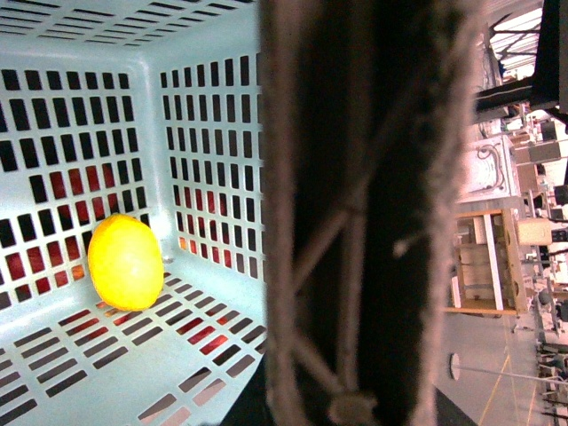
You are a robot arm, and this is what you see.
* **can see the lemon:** yes
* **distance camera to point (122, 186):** 31.1 centimetres
